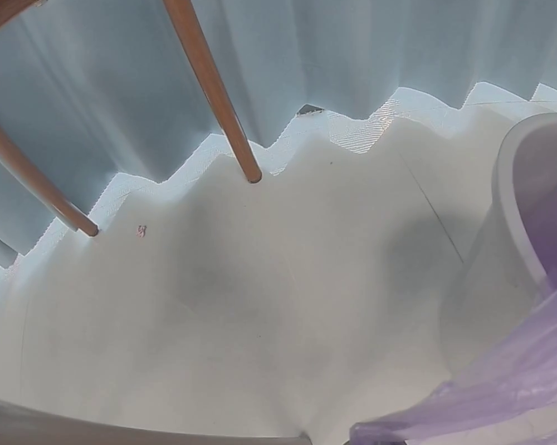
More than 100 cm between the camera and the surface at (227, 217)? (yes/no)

No.

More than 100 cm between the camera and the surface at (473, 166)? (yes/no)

No.

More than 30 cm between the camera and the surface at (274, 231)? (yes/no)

Yes.

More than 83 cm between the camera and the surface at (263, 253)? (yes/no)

No.

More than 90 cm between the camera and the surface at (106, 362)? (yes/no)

No.

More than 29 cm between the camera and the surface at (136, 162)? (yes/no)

Yes.

